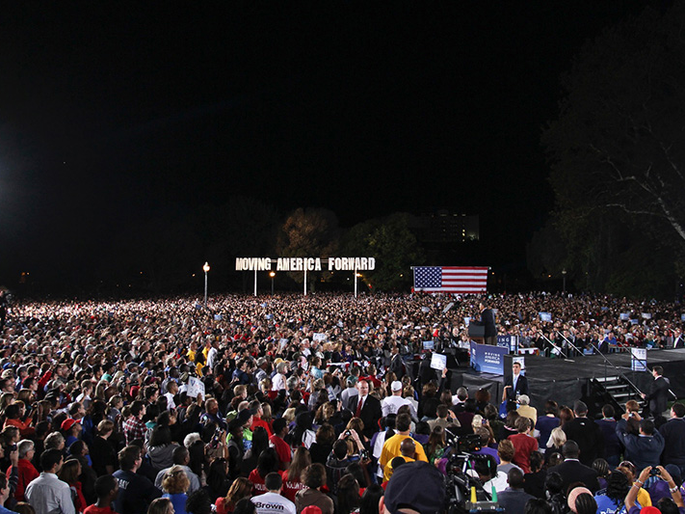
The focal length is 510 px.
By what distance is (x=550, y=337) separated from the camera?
16.8 m

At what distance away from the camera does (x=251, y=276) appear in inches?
2709

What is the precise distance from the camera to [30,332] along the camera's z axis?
15313 mm

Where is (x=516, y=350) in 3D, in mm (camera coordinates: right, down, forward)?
(5462, 2932, 16074)

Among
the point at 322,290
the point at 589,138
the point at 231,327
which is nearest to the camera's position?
the point at 231,327

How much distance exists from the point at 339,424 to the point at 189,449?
6.96 feet

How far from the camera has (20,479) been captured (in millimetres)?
4813

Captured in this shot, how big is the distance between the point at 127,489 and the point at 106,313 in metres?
20.3

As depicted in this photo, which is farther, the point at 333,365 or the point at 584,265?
the point at 584,265

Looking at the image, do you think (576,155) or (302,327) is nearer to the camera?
(302,327)

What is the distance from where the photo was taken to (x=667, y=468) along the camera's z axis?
626cm

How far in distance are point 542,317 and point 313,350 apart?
11006 millimetres

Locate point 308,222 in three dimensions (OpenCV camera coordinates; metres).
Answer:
(-3.94, -4.02, 59.48)

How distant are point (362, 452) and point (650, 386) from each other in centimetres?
1063

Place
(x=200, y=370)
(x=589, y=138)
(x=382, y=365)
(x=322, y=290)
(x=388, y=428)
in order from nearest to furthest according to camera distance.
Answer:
(x=388, y=428)
(x=200, y=370)
(x=382, y=365)
(x=589, y=138)
(x=322, y=290)

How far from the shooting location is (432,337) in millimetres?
17234

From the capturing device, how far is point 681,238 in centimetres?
3132

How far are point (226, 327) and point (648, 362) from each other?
13.2 m

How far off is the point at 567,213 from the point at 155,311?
2442 cm

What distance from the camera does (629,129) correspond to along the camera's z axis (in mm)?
30101

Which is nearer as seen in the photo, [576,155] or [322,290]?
[576,155]

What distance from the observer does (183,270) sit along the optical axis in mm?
62123

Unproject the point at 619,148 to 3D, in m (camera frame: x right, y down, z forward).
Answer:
(15.72, -6.11, 29.10)
